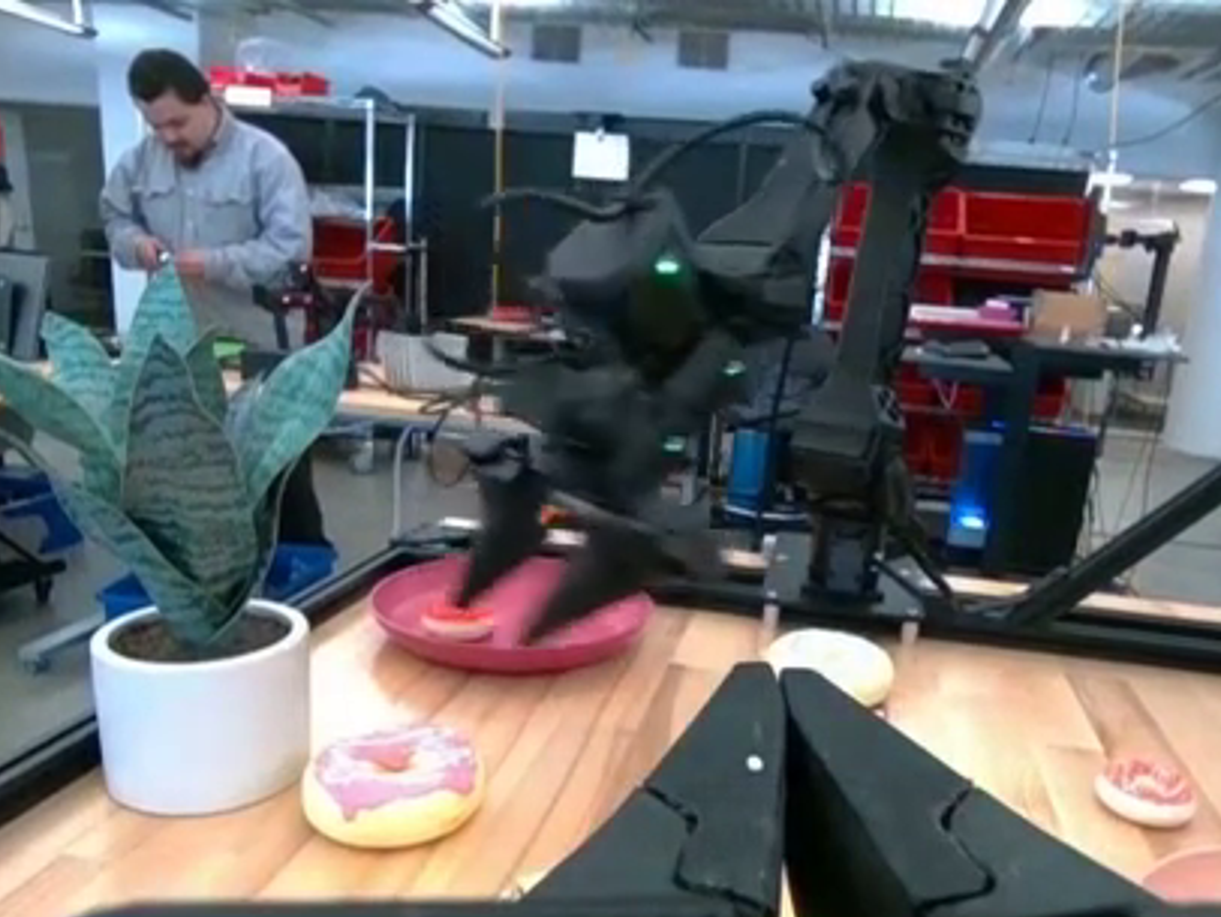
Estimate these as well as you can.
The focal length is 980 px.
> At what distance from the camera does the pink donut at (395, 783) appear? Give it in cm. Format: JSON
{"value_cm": 43.8}
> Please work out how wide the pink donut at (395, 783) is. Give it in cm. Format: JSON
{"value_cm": 7.8}
